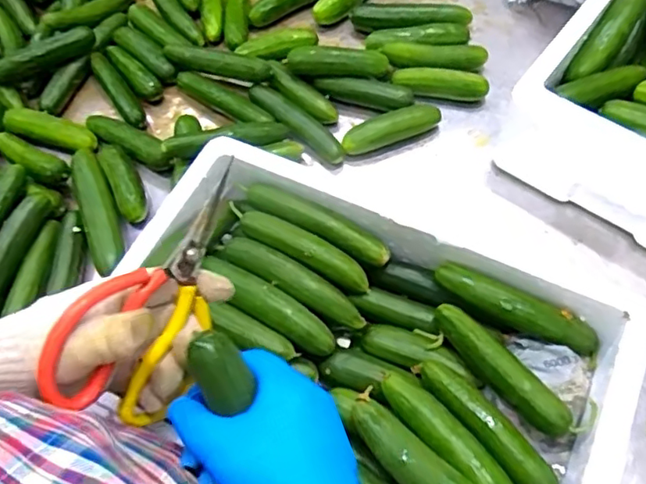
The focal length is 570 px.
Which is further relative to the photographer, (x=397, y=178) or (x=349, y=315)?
(x=397, y=178)

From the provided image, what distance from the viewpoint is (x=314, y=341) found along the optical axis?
48.4 cm

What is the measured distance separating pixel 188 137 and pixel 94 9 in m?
0.303

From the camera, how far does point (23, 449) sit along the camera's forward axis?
0.266 meters

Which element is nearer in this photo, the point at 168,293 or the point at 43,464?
the point at 43,464

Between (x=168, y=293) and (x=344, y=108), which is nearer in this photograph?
(x=168, y=293)

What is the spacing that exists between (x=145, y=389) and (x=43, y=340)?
7.3 cm

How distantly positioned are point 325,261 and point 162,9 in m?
0.492

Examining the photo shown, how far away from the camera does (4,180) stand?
0.642 m

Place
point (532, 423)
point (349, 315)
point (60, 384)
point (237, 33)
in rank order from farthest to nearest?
point (237, 33) > point (349, 315) > point (532, 423) > point (60, 384)

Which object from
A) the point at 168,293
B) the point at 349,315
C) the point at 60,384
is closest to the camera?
the point at 60,384

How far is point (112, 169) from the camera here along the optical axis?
0.663 m

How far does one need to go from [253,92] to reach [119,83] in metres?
0.181

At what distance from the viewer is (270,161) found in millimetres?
583

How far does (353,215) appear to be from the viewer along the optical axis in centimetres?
52.2

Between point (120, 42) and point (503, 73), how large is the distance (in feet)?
1.683

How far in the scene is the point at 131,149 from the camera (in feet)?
2.227

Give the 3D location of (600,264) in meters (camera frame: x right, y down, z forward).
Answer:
(0.293, 0.024, 0.596)

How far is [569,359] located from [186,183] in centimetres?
37.1

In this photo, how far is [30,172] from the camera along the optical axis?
65.3 cm

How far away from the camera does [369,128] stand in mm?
664

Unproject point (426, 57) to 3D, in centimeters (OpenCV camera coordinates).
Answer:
(13.0, -23.2, 71.5)

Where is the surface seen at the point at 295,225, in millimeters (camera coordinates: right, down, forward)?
(-25, -15, 525)
